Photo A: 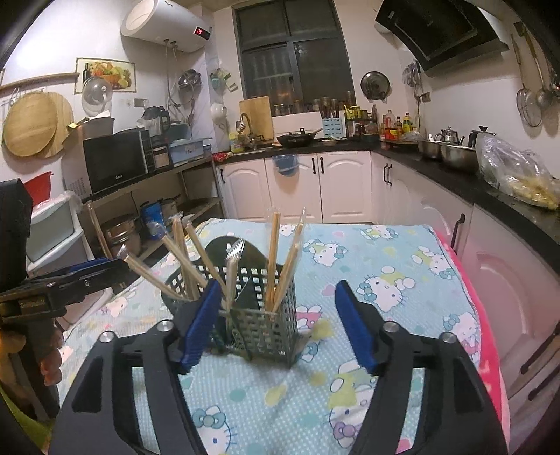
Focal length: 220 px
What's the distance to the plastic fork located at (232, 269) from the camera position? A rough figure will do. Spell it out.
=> Twenty centimetres
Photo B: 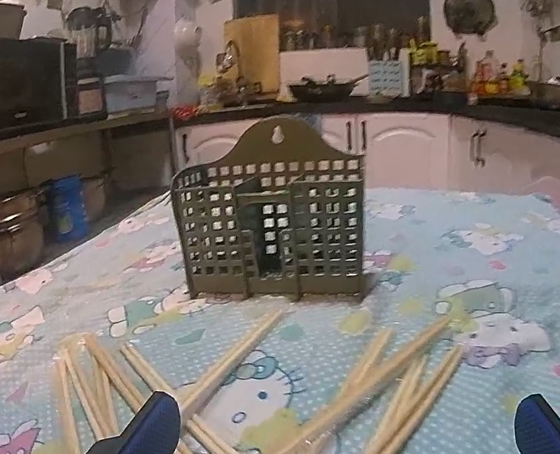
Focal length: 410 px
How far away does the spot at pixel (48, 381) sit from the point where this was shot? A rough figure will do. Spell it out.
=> Twenty-seven centimetres
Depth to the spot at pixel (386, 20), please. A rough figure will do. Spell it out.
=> Two hundred thirteen centimetres
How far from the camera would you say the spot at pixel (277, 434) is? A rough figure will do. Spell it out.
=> Twenty-one centimetres
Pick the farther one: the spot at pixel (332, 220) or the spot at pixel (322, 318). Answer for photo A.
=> The spot at pixel (332, 220)
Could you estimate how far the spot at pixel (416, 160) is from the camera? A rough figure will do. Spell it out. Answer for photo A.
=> Sixty-four centimetres
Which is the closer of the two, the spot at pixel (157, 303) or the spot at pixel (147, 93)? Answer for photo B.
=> The spot at pixel (157, 303)
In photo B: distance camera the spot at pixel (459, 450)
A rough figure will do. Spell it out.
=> Eighteen centimetres
